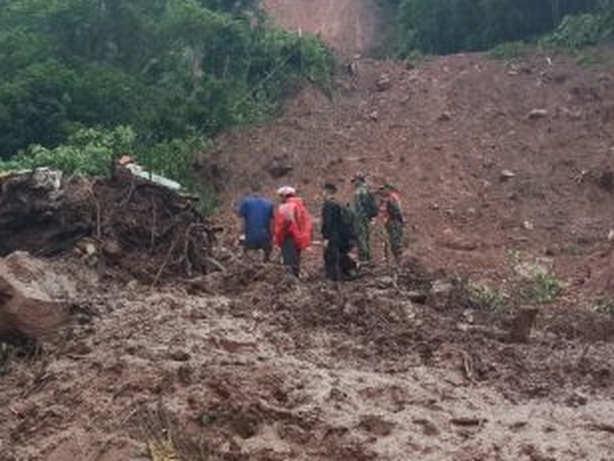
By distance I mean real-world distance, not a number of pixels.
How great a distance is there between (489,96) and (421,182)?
16.0ft

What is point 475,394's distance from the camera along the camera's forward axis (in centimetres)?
696

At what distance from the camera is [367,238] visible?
522 inches

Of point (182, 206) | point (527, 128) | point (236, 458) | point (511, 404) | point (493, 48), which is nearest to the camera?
point (236, 458)

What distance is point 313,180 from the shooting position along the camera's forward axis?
23.7 metres

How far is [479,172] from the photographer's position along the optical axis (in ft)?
80.1

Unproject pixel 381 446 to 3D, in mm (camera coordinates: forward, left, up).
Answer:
(5613, -379, -1101)

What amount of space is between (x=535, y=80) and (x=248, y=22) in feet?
28.6

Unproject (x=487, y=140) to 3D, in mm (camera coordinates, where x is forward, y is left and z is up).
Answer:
(25761, -4199, 2098)

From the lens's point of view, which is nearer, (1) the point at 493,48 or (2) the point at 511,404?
(2) the point at 511,404

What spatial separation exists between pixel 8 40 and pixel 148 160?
7619mm

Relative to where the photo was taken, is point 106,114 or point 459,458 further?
point 106,114

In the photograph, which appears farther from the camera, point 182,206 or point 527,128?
point 527,128

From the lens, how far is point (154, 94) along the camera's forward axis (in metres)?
25.7

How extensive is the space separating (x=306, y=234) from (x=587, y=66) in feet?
61.2

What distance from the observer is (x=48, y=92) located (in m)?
23.9

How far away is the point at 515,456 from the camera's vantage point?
18.6ft

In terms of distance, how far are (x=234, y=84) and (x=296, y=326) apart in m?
19.4

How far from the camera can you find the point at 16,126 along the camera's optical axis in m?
23.8

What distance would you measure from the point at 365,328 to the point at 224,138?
1734cm

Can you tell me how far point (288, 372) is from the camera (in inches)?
257

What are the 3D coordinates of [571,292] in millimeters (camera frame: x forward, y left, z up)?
(16348, -3883, -910)

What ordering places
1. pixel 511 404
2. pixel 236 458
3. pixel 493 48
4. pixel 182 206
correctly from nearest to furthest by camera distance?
pixel 236 458
pixel 511 404
pixel 182 206
pixel 493 48
